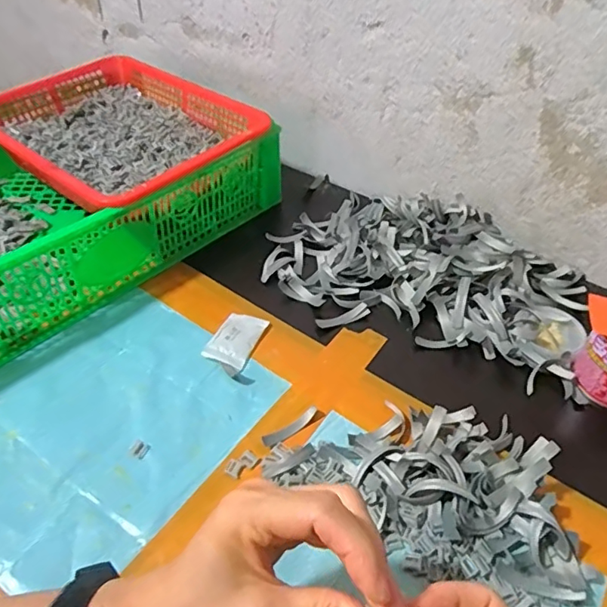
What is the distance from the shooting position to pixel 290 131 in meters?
0.729

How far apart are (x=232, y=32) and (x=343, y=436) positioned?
54.4cm

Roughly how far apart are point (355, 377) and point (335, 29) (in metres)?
0.401

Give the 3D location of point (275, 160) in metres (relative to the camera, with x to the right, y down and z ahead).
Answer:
(-0.033, -0.171, 0.638)

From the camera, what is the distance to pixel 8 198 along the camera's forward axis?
2.067 feet

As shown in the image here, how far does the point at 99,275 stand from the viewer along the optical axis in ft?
1.714

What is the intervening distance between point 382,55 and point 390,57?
10 millimetres

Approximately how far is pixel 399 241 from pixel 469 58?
0.644 ft

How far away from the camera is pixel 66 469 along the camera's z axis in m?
0.401

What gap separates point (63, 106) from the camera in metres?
0.678

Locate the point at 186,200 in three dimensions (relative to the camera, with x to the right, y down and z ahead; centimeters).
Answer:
(-12.3, -10.9, 56.2)

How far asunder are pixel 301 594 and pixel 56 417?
279 millimetres

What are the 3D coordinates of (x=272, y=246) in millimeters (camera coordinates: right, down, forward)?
(-35, -64, 600)

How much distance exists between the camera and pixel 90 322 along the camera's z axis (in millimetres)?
513

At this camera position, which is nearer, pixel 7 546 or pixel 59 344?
pixel 7 546

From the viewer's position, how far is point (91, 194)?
0.532m

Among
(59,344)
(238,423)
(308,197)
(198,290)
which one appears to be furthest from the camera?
(308,197)

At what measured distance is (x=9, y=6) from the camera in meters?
0.983

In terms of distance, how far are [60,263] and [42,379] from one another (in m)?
0.105

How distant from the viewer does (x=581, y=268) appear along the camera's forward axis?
1.918ft

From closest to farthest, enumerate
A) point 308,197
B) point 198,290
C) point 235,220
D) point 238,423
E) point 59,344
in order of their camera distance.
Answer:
point 238,423 < point 59,344 < point 198,290 < point 235,220 < point 308,197

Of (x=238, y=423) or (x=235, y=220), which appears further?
(x=235, y=220)

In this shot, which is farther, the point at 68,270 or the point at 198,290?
the point at 198,290
